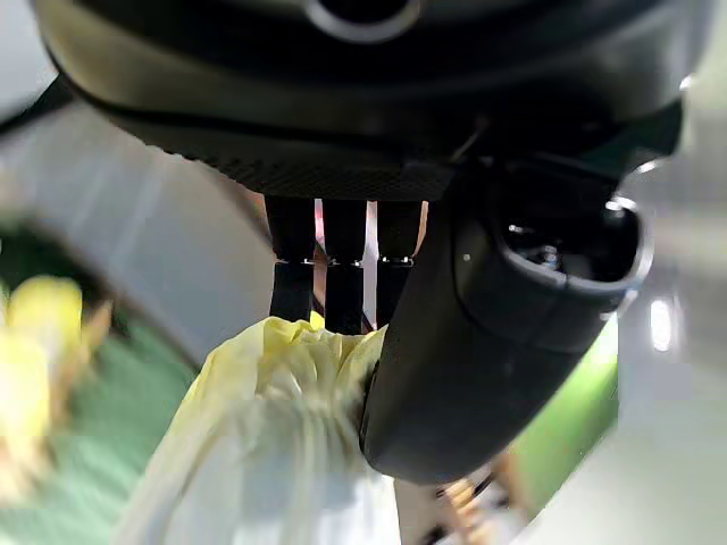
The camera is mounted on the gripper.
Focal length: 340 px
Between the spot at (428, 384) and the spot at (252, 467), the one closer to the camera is the spot at (428, 384).
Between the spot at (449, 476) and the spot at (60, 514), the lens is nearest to the spot at (449, 476).
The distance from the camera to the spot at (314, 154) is 0.060 m.
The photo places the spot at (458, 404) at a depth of 0.065 m.
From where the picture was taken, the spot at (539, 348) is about 0.052 m away.
